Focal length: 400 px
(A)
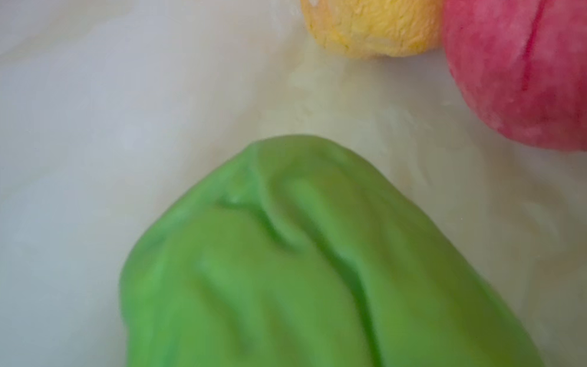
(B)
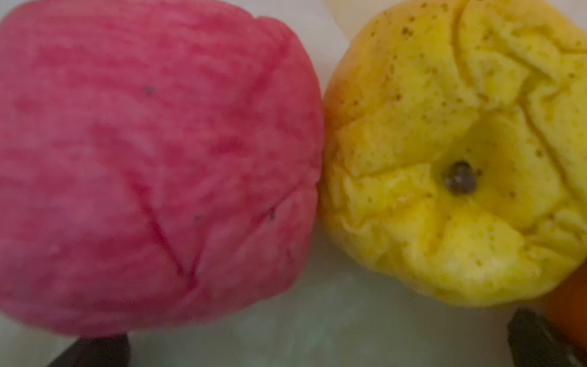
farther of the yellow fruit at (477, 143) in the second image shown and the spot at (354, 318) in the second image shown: The spot at (354, 318) in the second image shown
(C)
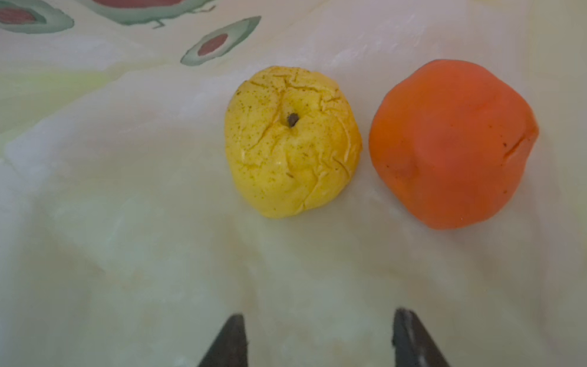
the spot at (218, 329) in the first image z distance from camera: 7 centimeters
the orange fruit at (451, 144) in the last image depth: 17 centimeters
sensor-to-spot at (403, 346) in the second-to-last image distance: 12 centimeters
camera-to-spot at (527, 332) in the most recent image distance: 18 centimeters
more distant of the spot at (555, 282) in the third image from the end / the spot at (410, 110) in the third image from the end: The spot at (410, 110) in the third image from the end
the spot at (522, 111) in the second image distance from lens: 7 centimeters
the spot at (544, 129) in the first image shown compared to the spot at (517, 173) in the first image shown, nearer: The spot at (544, 129) in the first image shown
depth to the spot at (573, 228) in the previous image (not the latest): 8 centimeters
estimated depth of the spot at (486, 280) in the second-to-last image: 8 centimeters
